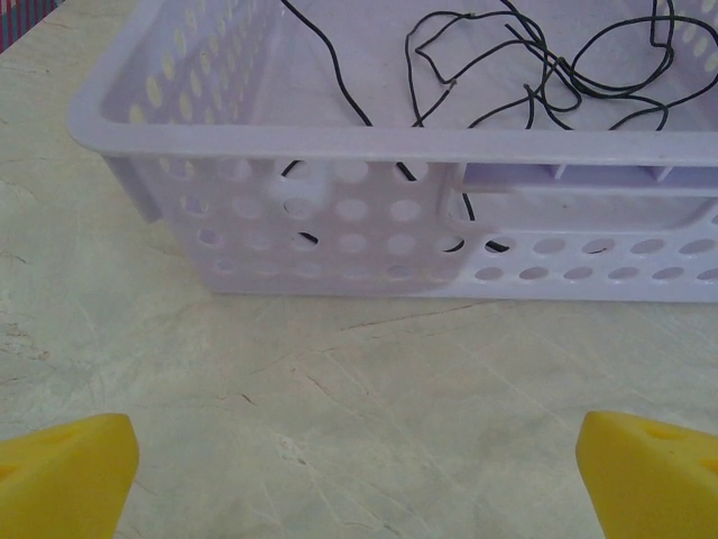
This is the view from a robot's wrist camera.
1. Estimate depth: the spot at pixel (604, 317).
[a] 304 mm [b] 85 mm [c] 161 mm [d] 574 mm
c
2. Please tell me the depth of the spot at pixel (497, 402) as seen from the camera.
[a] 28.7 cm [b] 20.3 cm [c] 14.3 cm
c
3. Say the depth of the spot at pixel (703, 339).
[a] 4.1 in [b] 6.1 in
b
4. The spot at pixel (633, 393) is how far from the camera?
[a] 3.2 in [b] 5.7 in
b
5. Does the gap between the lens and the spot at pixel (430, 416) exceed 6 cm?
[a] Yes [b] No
a
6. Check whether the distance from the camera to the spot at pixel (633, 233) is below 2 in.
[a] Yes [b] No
b
